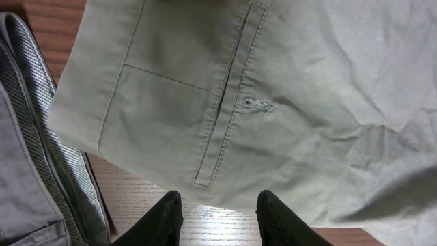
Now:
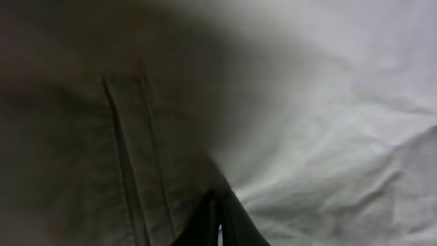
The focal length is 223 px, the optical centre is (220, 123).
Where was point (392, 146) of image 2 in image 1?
[373, 121]
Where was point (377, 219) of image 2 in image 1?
[351, 160]
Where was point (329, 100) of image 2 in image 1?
[350, 79]
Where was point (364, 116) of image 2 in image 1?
[364, 96]
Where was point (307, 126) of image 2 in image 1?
[334, 87]
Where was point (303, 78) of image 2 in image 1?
[342, 62]
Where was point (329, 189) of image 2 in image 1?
[332, 129]
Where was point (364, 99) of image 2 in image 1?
[367, 87]
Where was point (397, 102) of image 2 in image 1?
[384, 97]
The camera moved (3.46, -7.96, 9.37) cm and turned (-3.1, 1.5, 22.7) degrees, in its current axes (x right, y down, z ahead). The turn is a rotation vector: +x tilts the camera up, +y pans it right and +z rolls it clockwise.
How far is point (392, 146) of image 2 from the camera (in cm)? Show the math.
In image 1: (373, 121)
Lens distortion: small
Corrected for the turn = (373, 121) rotated by (3.1, -1.5, -22.7) degrees = (351, 52)
Parallax in y = 52 - 146 = -94 px
Pixels from centre = 52 - 123 = -71 px
Depth = (focal length * move down - pixels from centre * move ahead) / parallax = (223 * (-7.96) - (-71) * 9.37) / (-94) = (-1775.08 - (-665.27)) / (-94) = -1109.81 / (-94) = 11.8 cm
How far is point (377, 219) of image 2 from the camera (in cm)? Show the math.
In image 1: (351, 160)
Lens distortion: small
Corrected for the turn = (351, 160) rotated by (3.1, -1.5, -22.7) degrees = (345, 96)
Parallax in y = 96 - 219 = -123 px
Pixels from centre = 96 - 123 = -27 px
Depth = (focal length * move down - pixels from centre * move ahead) / parallax = (223 * (-7.96) - (-27) * 9.37) / (-123) = (-1775.08 - (-252.99)) / (-123) = -1522.09 / (-123) = 12.4 cm
